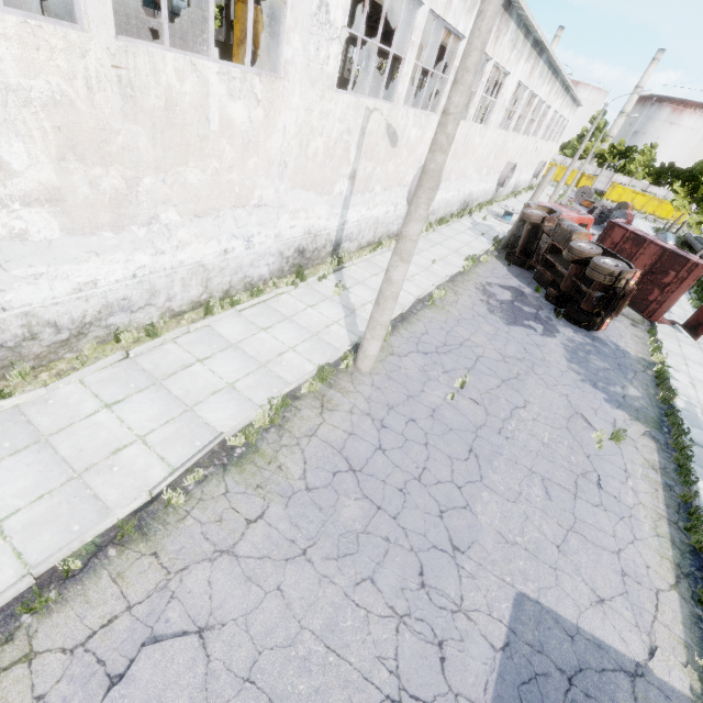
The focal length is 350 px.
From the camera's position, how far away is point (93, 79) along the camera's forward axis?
5.36m

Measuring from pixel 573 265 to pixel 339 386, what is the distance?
12.9 metres

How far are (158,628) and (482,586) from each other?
4753mm

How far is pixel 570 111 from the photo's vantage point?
42312 mm

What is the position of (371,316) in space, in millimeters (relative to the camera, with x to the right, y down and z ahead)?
(481, -819, 8320)

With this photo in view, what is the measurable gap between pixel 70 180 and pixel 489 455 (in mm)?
9562

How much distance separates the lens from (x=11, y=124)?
16.1 feet

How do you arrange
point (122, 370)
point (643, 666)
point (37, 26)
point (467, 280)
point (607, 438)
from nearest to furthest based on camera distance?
point (37, 26) → point (643, 666) → point (122, 370) → point (607, 438) → point (467, 280)

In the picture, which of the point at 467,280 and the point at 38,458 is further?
the point at 467,280

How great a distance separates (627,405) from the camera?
1102cm

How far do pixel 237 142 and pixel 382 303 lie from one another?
4.88m

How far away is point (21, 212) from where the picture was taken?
5465mm

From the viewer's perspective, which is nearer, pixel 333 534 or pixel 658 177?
pixel 333 534

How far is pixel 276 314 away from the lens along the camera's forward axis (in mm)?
10211

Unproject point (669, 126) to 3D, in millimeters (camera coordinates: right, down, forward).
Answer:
(69039, -48768, 76312)

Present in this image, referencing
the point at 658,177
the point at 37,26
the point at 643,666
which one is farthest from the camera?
the point at 658,177

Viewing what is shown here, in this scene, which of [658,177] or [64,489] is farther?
[658,177]

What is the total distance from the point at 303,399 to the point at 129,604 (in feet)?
14.5

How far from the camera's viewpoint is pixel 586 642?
5457 mm

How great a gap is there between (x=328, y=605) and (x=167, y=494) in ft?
9.65

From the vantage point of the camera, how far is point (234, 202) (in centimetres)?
869

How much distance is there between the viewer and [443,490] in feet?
22.8

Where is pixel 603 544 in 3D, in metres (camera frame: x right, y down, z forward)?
(4.95, 3.79, 6.90)
